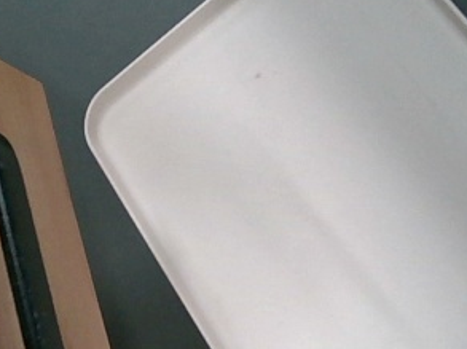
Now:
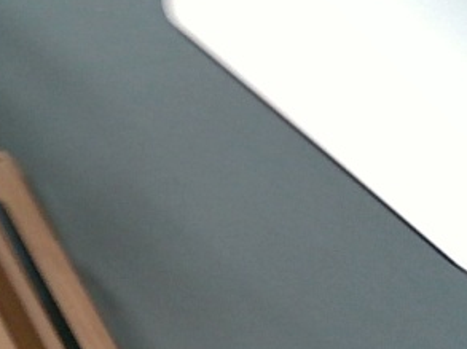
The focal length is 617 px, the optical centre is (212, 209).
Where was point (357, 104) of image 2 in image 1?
[278, 309]
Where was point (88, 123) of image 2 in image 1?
out of view
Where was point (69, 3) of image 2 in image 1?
out of view
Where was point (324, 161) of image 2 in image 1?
out of view
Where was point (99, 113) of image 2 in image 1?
hidden
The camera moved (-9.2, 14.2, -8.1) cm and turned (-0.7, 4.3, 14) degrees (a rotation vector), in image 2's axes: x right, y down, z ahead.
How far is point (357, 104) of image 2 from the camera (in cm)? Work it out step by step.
Match in image 1: (278, 309)
Lens distortion: small
With the camera's turn undone = (278, 309) rotated by (0.7, -4.3, -14) degrees = (253, 288)
Parallax in y = 288 - 104 = 184 px
Pixels from centre = 288 - 209 = 79 px
Depth = (focal length · move down - pixels from centre · move ahead) / parallax = (617 · 14.2 - 79 · (-8.1)) / 184 = (8761.4 - (-639.9)) / 184 = 9401.3 / 184 = 51.1 cm
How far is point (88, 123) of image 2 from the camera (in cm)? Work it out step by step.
Match in image 1: out of view, so can't triangulate
Depth by eye ≈ 57.7 cm
